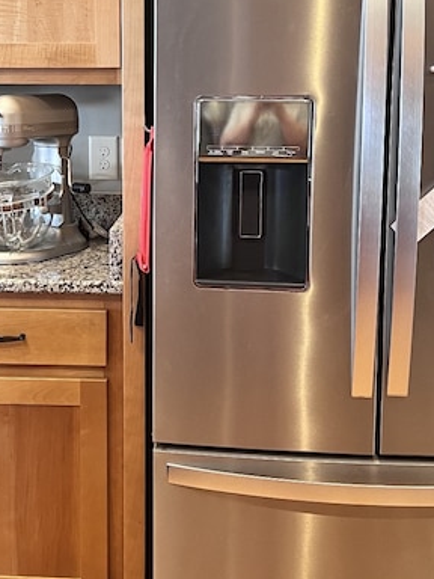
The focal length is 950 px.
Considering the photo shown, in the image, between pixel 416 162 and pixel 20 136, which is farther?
pixel 20 136

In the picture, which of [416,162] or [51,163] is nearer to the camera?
[416,162]

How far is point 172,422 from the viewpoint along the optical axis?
2.05 metres

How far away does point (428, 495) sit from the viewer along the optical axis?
1.99 m

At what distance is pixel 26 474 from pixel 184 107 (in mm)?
987

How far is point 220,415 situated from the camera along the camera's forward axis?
2027 mm

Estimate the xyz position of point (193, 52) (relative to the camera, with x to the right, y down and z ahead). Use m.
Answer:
(-0.05, -0.47, 1.85)

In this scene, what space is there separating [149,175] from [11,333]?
54 centimetres

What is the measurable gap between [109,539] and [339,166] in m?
1.07

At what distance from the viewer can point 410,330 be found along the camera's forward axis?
1.93 metres

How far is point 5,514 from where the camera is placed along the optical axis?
7.60ft

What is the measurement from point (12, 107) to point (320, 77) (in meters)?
0.83

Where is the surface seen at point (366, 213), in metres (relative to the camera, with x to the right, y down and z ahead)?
(0.29, -0.15, 1.87)

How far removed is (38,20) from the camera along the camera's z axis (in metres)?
2.34

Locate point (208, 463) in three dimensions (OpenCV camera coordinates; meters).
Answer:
(-0.02, 0.36, 2.04)

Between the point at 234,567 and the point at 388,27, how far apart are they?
3.80ft

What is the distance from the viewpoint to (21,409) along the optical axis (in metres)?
2.26

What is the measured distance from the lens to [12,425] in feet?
7.46

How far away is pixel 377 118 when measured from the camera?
182cm

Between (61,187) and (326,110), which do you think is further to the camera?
(61,187)

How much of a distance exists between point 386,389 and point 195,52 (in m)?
0.78
